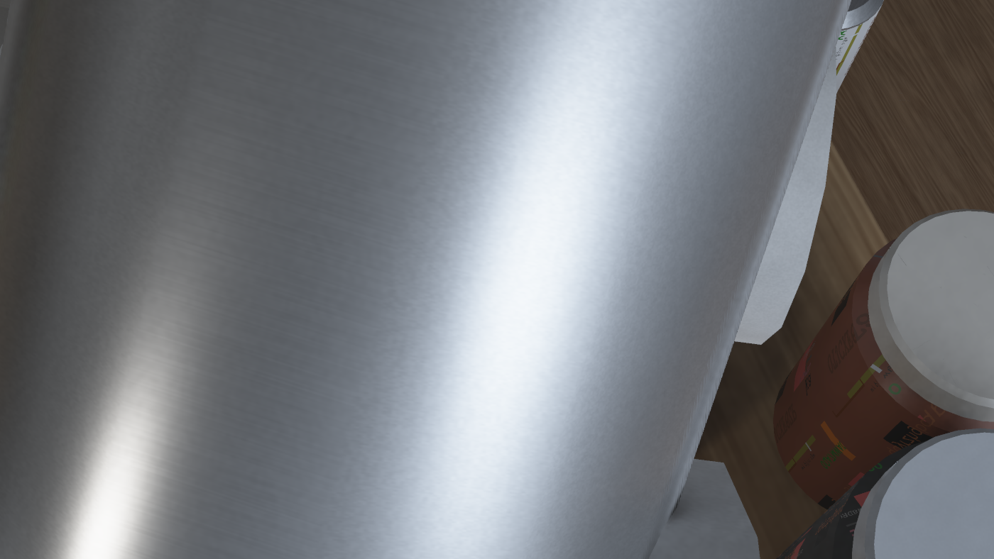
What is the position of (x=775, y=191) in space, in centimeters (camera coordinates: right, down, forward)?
(2.8, -0.9, 12.1)

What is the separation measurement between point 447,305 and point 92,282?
0.031 metres

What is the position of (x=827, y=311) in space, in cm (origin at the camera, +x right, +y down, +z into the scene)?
(14.5, 1.4, 53.2)

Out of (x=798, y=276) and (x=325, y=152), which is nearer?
(x=325, y=152)

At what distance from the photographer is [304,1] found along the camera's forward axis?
0.303 ft

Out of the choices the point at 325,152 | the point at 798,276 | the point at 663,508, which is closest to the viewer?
the point at 325,152

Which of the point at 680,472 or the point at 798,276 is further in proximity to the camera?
the point at 798,276

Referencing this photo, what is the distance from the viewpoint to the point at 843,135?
58.19 inches

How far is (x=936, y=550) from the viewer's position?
0.330 meters

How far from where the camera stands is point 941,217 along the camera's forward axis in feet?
1.324

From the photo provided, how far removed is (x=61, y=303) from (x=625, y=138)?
0.165 feet

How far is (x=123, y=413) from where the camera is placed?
101 millimetres

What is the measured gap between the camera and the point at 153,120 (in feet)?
0.319

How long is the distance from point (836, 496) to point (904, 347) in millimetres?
109

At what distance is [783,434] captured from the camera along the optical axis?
1.596ft

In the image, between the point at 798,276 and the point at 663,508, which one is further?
the point at 798,276

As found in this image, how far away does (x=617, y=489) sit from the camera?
0.114 meters

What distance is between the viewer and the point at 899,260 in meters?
0.395

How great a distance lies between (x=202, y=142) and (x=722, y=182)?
1.77 inches

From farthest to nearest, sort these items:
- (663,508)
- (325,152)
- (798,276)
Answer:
(798,276) → (663,508) → (325,152)

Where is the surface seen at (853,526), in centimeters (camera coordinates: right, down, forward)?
(10.3, 7.1, 34.8)

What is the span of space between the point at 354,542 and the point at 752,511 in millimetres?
410

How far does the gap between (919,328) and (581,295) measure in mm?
311
